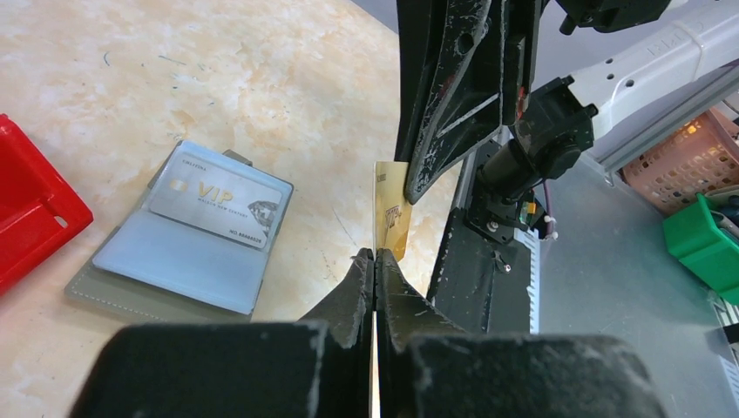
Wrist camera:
Prompt: Working right-to-left across the frame, which of the gold card at pixel column 393, row 208 and the silver-grey credit card at pixel column 211, row 199 gets handled last, the silver-grey credit card at pixel column 211, row 199 or the gold card at pixel column 393, row 208?
Response: the silver-grey credit card

Prompt: In image pixels, stepping by dx = x of the silver-grey credit card at pixel column 211, row 199 minus x of the gold card at pixel column 393, row 208 moves you which way, right or left?
Response: left

Prompt: Suppose the silver-grey credit card at pixel column 211, row 199 and the gold card at pixel column 393, row 208 were aligned directly in front of the lens, one behind the other. Which would be hidden, the gold card at pixel column 393, row 208 or the silver-grey credit card at pixel column 211, row 199?
Response: the silver-grey credit card

